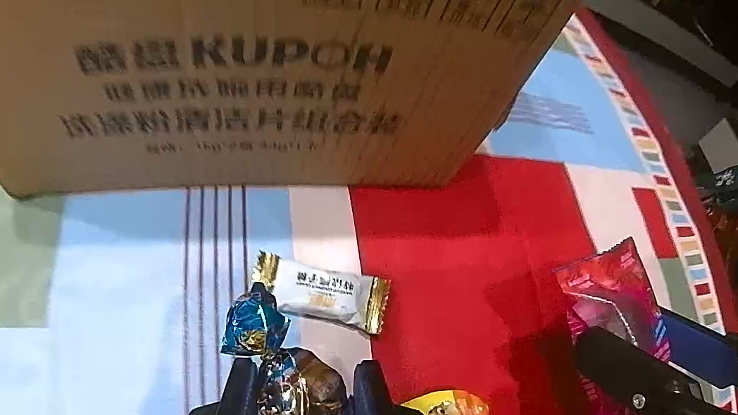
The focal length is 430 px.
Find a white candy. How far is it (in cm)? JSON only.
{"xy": [322, 295], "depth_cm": 17.9}
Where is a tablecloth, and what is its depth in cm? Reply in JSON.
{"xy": [44, 277], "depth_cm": 17.3}
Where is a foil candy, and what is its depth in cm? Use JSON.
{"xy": [304, 401], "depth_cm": 11.3}
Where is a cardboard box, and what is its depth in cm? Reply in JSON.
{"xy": [234, 17], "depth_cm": 11.0}
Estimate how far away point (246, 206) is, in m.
0.20
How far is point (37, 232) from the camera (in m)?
0.18
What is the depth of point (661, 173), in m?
0.27
